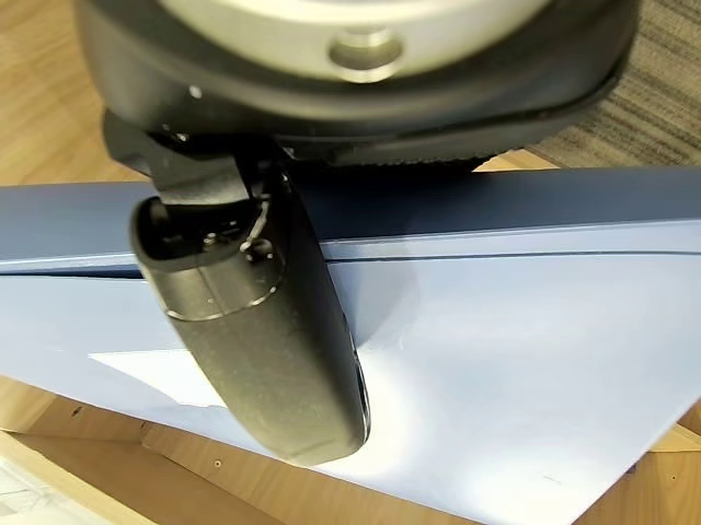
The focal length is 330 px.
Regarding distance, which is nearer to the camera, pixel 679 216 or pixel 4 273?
pixel 679 216

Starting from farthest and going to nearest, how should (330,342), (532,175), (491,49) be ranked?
1. (532,175)
2. (330,342)
3. (491,49)

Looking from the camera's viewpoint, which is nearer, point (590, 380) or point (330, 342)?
point (330, 342)

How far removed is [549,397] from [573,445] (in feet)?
0.122

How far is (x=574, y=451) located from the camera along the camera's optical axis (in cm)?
13.6

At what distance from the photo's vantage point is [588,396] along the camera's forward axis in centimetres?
11.3

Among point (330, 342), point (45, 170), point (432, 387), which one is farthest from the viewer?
point (45, 170)

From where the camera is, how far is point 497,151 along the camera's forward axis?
0.059m

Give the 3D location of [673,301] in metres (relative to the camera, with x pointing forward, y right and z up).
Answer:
(0.087, 0.086, -0.007)

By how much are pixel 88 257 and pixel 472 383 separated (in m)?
0.130

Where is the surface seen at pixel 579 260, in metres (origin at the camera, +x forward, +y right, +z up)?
(0.083, 0.058, 0.003)

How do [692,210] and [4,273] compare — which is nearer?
[692,210]

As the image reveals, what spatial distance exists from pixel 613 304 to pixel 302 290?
0.277 feet

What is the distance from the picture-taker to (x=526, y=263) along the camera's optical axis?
0.277ft

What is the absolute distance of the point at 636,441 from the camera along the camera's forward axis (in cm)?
12.5

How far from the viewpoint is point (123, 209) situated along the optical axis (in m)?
0.107

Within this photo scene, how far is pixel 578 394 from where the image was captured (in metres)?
0.113

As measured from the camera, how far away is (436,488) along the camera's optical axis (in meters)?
0.184

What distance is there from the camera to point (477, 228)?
8.2cm

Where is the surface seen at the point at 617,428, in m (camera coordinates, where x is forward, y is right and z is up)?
(0.122, 0.099, -0.058)

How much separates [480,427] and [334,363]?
0.311 feet

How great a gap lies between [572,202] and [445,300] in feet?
0.132
